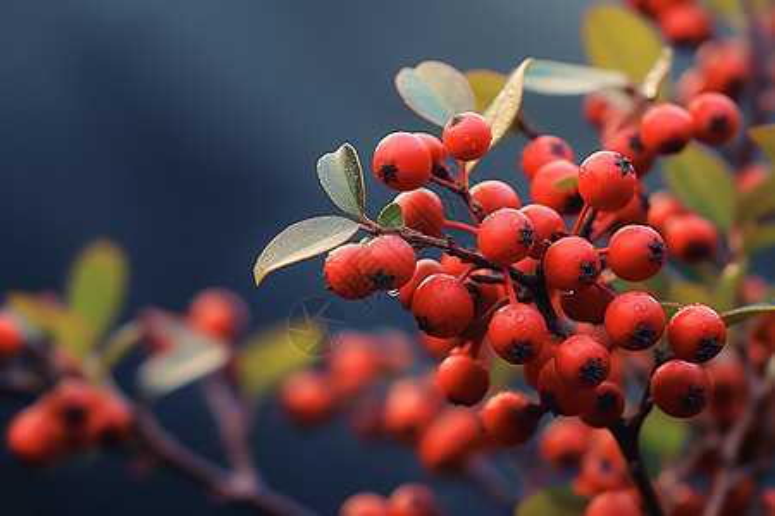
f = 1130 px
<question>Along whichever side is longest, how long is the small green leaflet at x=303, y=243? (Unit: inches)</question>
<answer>approximately 0.6 inches</answer>
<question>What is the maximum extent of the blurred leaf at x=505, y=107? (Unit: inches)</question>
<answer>approximately 0.7 inches</answer>
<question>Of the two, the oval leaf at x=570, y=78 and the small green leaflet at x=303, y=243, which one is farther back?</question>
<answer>the oval leaf</answer>
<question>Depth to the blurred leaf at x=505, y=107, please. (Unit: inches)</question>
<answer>approximately 6.0 inches</answer>
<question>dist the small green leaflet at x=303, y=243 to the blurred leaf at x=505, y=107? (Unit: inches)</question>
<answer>approximately 1.4 inches</answer>
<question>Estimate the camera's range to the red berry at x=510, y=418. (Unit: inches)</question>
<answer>approximately 6.2 inches</answer>
